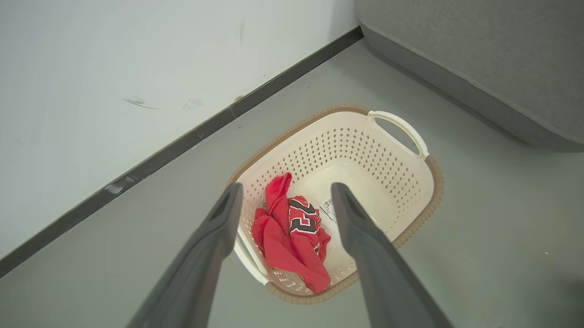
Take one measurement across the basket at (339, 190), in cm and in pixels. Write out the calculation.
True span ≈ 29.9 cm
Edges: (244, 265), (415, 131)
Span in pixels = √((415 - 244)² + (265 - 131)²) = 217 px
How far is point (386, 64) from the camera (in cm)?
65.6
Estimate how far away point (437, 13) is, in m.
0.395
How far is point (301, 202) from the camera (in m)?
0.409
